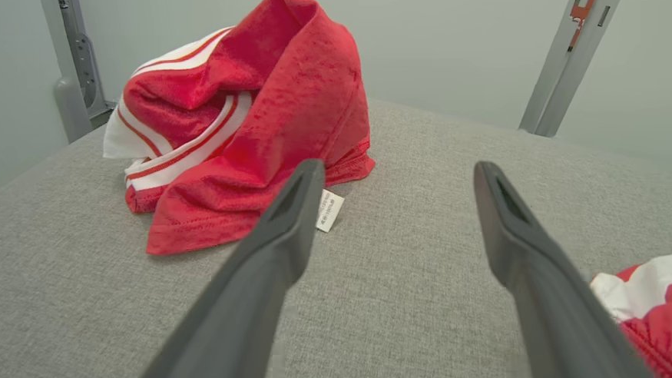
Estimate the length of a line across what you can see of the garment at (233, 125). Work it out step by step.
Actual span ≈ 16.5 cm
Edges: (125, 179), (358, 64)
Span in the image = √((358 - 125)² + (179 - 64)²) = 260 px
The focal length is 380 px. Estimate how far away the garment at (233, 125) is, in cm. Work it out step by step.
Distance from the camera = focal length · actual span / span in the image = 380 · 16.5 / 260 = 24.1 cm
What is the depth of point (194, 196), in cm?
22.3
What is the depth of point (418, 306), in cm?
22.0
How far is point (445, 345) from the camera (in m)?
0.204
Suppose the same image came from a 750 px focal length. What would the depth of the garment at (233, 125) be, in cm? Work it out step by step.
Distance from the camera = focal length · actual span / span in the image = 750 · 16.5 / 260 = 47.6 cm
